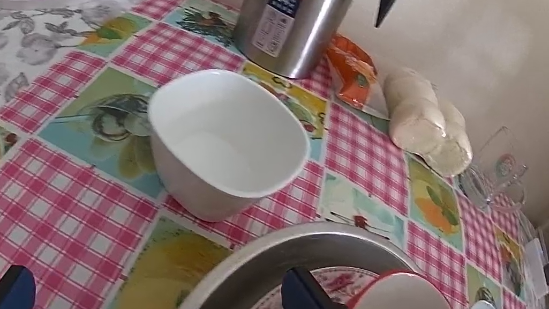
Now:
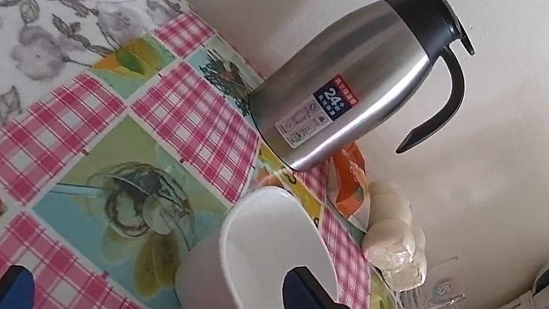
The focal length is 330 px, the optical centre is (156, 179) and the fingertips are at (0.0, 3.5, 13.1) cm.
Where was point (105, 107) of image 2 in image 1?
[90, 66]
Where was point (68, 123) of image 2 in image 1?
[62, 82]
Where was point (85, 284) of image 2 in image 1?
[76, 174]
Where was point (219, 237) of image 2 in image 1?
[152, 117]
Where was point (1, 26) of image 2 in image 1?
[8, 41]
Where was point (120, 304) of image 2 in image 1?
[105, 185]
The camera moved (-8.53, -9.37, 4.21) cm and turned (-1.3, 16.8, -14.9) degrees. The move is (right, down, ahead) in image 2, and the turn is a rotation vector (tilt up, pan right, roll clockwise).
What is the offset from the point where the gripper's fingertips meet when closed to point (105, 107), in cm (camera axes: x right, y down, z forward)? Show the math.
In image 1: (90, 66)
Lens distortion: too large to triangulate
Depth ~ 25.0 cm
Right of the camera = (x - centre x) * depth / focal length = (105 - 156) * 25.0 / 330 = -3.9 cm
Down from the camera = (y - centre y) * depth / focal length = (107 - 179) * 25.0 / 330 = -5.5 cm
From the fingertips = (right, down, depth) - fingertips = (-3.9, -5.5, 25.0) - (0.0, 3.5, 13.1) = (-3.9, -9.0, 11.9) cm
Would closing now pinch that exact spot? no
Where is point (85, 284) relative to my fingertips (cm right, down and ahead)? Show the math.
In image 1: (76, 174)
Lens distortion: small
Corrected for the turn = (76, 174) rotated by (1.3, -16.8, 14.9) degrees = (-31, 129)
Parallax in y = 129 - 284 = -155 px
Pixels from centre = 129 - 179 = -50 px
Depth = (focal length * move down - pixels from centre * move ahead) / parallax = (330 * (-9.37) - (-50) * 4.21) / (-155) = (-3092.1 - (-210.5)) / (-155) = -2881.6 / (-155) = 18.6 cm
Right of the camera ~ -4.2 cm
Down from the camera ~ 6.3 cm
From the fingertips = (right, down, depth) - fingertips = (-4.2, 6.3, 18.6) - (0.0, 3.5, 13.1) = (-4.2, 2.8, 5.5) cm
Would closing now pinch that exact spot? no
